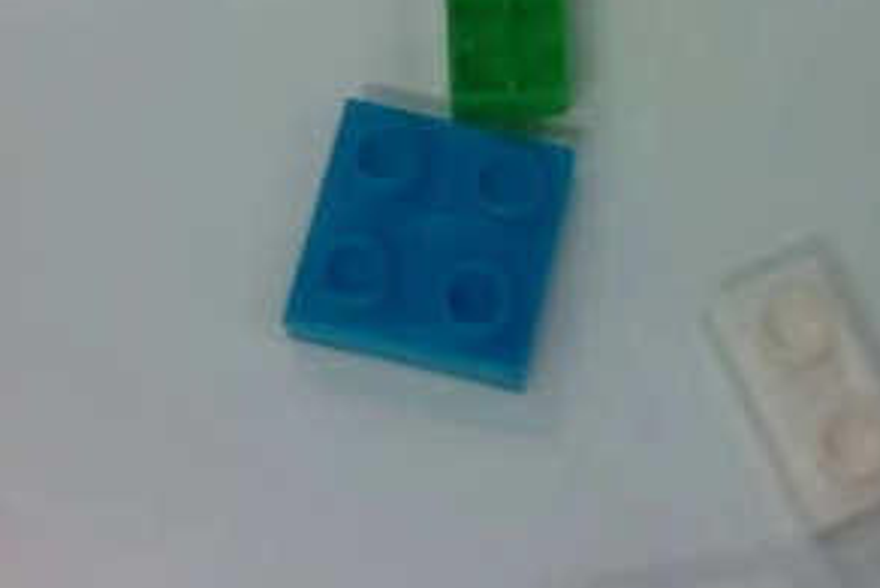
Operator: What does the blue block @ (438, 218) measure across? A rough figure will do.
Robot: It measures about 3 centimetres.
